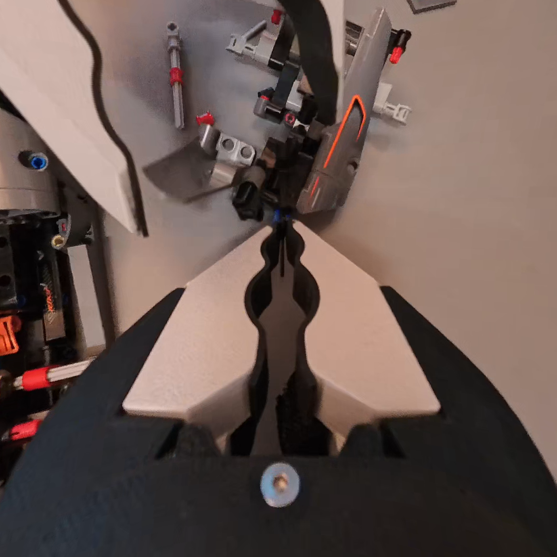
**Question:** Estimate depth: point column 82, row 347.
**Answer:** 15cm.

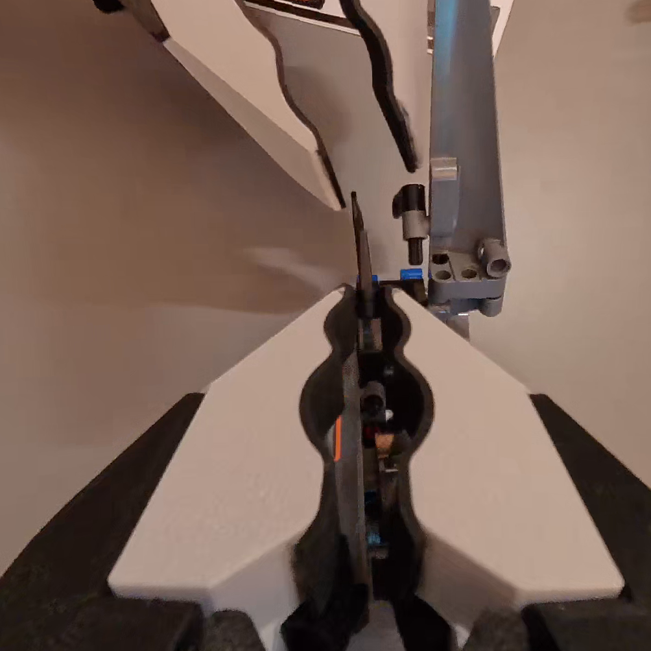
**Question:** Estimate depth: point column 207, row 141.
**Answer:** 23cm.

